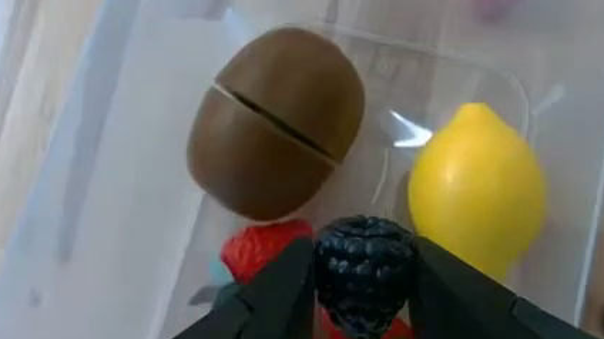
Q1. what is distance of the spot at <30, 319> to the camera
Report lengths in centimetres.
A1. 18.7

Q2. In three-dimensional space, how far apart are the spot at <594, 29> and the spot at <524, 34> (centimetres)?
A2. 2.8

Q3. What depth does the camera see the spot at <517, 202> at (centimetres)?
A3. 13.1

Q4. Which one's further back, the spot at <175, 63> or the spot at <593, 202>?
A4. spot at <175, 63>

